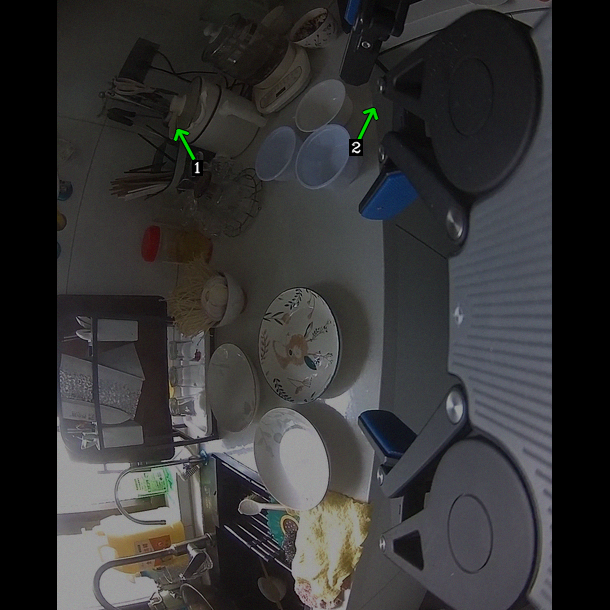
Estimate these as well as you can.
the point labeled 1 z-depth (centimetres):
61.3
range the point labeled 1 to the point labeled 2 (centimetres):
45.3
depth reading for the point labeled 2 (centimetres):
44.7
